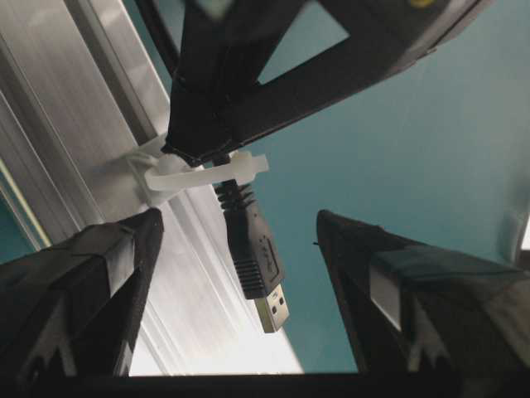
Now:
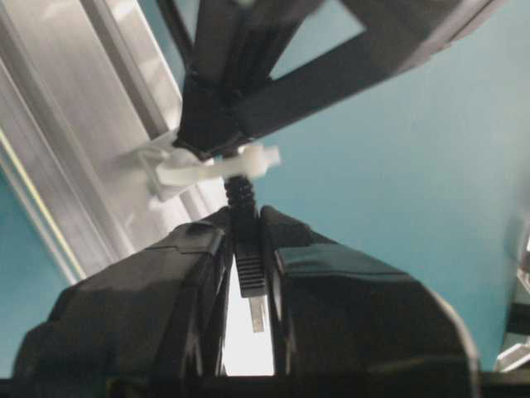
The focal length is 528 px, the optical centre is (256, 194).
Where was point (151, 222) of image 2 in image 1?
hidden
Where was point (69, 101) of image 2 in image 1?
[57, 108]
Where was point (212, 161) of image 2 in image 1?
[202, 166]
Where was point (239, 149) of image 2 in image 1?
[229, 155]
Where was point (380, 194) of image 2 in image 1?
[372, 198]
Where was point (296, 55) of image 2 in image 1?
[283, 61]
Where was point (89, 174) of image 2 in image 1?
[76, 181]
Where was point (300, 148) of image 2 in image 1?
[290, 153]
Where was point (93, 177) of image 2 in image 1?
[81, 184]
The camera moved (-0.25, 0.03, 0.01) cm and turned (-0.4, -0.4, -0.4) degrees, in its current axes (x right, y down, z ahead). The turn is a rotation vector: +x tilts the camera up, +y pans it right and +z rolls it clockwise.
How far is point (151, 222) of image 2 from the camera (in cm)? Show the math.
Match in image 1: hidden, so can't triangulate
Depth ≈ 17.0 cm
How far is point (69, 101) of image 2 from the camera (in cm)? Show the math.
Match in image 1: (57, 108)
Lens distortion: small
Without the rotation = (57, 108) rotated by (0.4, 0.4, 0.4) degrees = (62, 103)
Disparity in x = 62 - 69 = -7 px, too small to triangulate
Depth ≈ 15.7 cm
